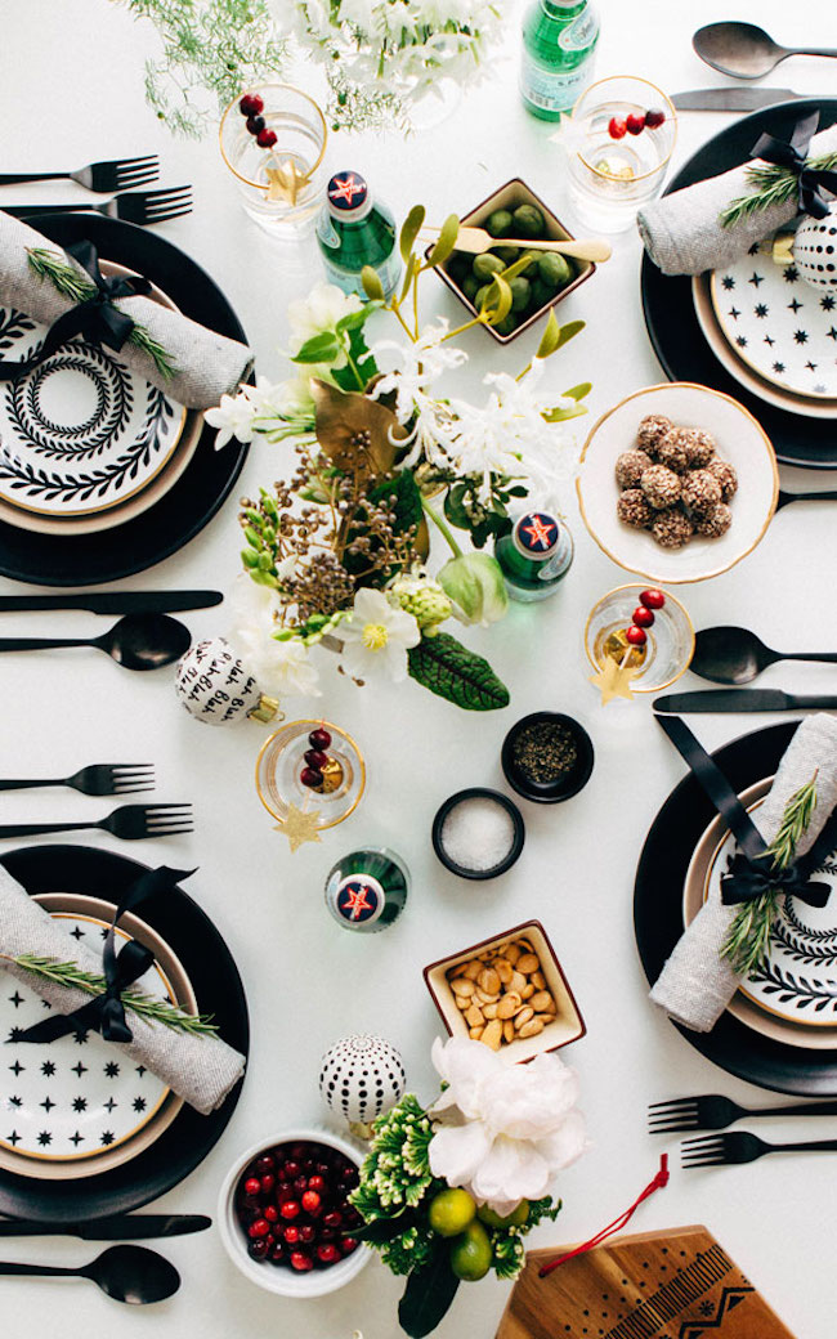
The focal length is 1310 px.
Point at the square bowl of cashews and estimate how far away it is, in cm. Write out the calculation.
Location: (507, 994)
Edges: (426, 967), (585, 1026)
Apparent span = sqrt((585 - 426)^2 + (1026 - 967)^2) = 170 px
Real span ≈ 12.1 cm
Distance = focal length * real span / apparent span = 1310 * 12.1 / 170 = 93.2 cm
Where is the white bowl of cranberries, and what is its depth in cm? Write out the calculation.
Location: (294, 1213)
Edges: (291, 1131), (296, 1297)
Apparent span = sqrt((296 - 291)^2 + (1297 - 1131)^2) = 166 px
Real span ≈ 11.7 cm
Distance = focal length * real span / apparent span = 1310 * 11.7 / 166 = 92.3 cm
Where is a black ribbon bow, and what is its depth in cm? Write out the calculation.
Location: (113, 971)
Edges: (54, 1040), (171, 869)
Apparent span = sqrt((171 - 54)^2 + (1040 - 869)^2) = 207 px
Real span ≈ 14.8 cm
Distance = focal length * real span / apparent span = 1310 * 14.8 / 207 = 93.7 cm
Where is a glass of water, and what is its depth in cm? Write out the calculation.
Location: (278, 161)
Edges: (269, 83), (289, 240)
Apparent span = sqrt((289 - 269)^2 + (240 - 83)^2) = 158 px
Real span ≈ 11.7 cm
Distance = focal length * real span / apparent span = 1310 * 11.7 / 158 = 97.0 cm
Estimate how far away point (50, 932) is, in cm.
93.7
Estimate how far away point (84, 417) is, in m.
0.979
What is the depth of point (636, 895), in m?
0.960
